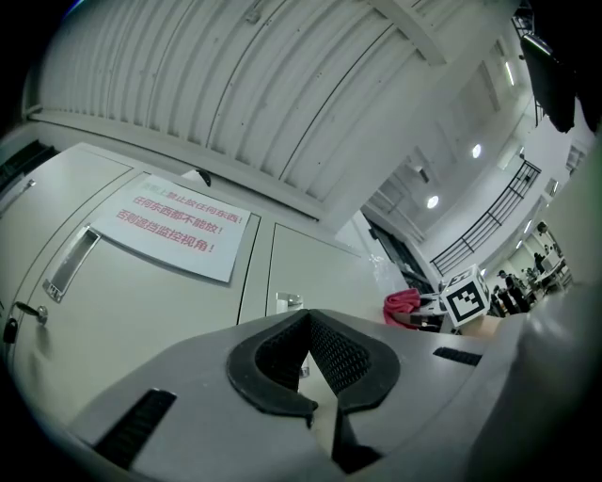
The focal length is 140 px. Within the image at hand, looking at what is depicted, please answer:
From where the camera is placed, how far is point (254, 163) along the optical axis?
1.132m

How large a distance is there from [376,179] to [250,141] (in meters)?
1.089

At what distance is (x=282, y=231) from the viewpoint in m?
0.279

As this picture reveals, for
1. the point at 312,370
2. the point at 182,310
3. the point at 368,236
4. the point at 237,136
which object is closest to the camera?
the point at 182,310

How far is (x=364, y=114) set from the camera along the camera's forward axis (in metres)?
0.888

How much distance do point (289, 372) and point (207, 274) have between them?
135 millimetres

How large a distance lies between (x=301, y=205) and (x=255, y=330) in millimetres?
1241

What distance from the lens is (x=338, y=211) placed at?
123.8 centimetres

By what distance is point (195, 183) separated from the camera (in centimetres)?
22.9

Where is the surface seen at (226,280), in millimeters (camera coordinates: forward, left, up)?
(154, 94, -47)

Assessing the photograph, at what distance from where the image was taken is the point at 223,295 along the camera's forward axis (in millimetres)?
144

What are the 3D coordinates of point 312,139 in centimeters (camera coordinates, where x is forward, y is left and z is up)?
(103.5, -6.5, 83.4)

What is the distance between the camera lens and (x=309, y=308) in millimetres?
196

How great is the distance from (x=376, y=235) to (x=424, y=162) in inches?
121.84

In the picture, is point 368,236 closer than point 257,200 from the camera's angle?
No

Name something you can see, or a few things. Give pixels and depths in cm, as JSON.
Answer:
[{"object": "cloth", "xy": [402, 305], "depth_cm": 23.1}]

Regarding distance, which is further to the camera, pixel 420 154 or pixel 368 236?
pixel 420 154

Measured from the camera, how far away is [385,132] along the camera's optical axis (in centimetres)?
82.2
